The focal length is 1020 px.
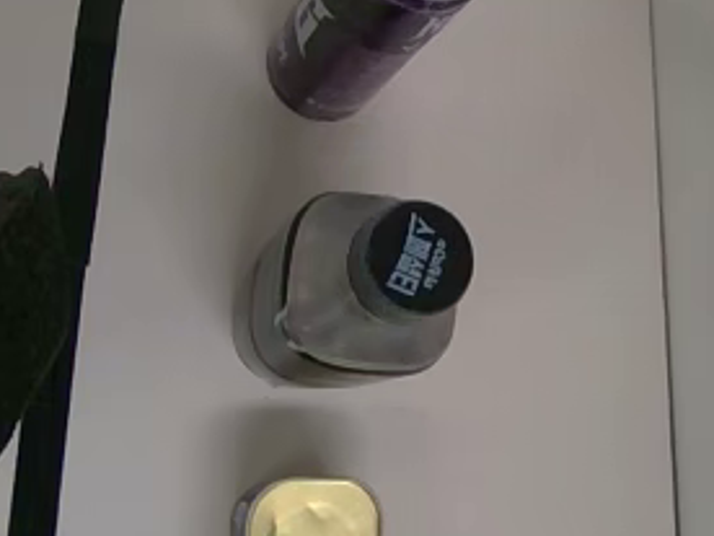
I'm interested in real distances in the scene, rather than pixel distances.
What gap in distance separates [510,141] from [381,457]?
0.586ft

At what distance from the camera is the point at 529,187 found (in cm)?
54.5

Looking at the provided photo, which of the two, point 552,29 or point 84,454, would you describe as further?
point 552,29

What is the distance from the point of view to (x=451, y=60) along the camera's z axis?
544mm

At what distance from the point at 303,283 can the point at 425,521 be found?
17.7 cm

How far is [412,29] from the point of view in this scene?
401mm

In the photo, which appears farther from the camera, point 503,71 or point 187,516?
point 503,71

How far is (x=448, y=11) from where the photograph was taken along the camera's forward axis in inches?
15.31

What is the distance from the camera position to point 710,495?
0.516 metres

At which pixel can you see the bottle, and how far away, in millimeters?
[306,299], 370 millimeters

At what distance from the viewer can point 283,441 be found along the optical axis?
1.589 feet

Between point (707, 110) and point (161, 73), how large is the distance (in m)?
0.288

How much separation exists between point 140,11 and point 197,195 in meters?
0.095

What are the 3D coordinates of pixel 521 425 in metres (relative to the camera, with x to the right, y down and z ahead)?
(0.083, 0.078, 0.520)

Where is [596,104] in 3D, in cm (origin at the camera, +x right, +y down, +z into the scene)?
(13.7, -9.3, 56.6)

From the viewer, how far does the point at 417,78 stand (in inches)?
21.09

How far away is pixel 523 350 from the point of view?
52.7cm
